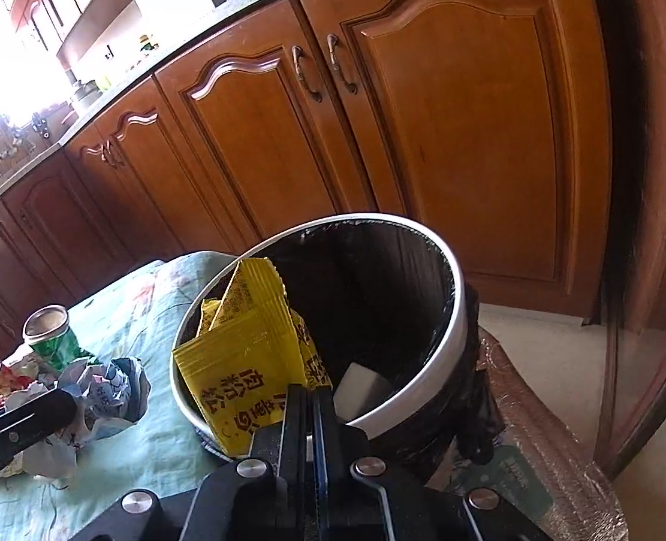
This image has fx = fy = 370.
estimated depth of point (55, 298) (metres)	1.292
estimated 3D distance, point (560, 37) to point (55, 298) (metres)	1.844
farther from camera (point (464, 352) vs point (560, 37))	point (560, 37)
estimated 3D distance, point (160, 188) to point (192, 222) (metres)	0.155
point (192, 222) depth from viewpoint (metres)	1.118
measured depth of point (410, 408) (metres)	0.160
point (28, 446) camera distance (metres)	0.105
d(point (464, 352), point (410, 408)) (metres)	0.046
